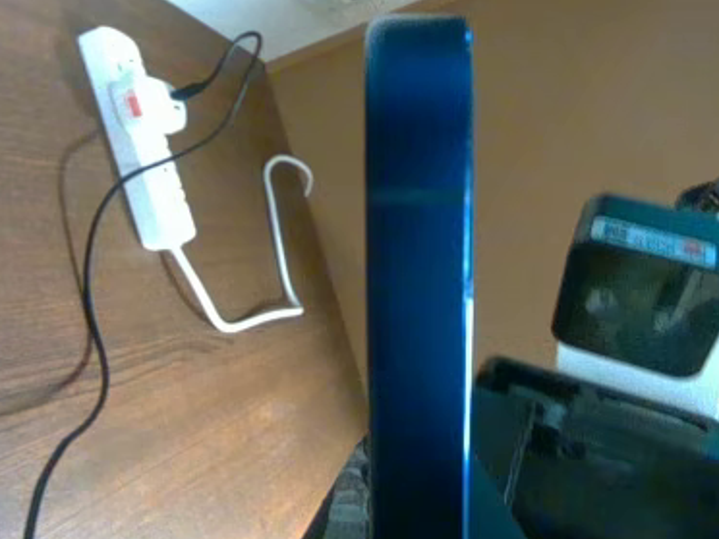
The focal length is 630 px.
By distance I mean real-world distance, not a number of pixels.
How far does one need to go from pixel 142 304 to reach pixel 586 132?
644mm

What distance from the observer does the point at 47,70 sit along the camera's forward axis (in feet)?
1.78

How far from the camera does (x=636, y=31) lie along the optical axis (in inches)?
33.43

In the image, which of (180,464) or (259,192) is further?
(259,192)

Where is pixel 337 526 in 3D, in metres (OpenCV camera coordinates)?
(-0.002, 0.027, 0.068)

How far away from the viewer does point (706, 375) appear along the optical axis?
0.18 metres

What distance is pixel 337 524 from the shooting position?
2.68 inches

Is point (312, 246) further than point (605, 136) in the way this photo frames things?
Yes

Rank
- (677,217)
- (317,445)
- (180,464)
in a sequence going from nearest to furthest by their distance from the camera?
(677,217), (180,464), (317,445)

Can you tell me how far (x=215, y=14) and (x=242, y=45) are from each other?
4.49 inches

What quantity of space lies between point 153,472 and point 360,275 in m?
0.55

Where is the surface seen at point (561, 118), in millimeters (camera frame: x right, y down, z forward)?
(296, -220, 888)

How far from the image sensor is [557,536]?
18.6 cm

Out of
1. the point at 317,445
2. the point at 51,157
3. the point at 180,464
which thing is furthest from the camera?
the point at 317,445

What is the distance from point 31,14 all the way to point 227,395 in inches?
15.04

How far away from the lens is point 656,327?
0.17m

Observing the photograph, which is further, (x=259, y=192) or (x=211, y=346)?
(x=259, y=192)

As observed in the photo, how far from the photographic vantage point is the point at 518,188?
2.993 ft

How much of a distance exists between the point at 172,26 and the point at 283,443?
511mm

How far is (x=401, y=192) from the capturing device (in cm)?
5.6

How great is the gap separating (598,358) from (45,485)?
1.220 ft

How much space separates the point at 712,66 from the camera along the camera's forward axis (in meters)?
0.82

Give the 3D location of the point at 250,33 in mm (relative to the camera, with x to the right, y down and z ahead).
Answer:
(-154, -337, 905)
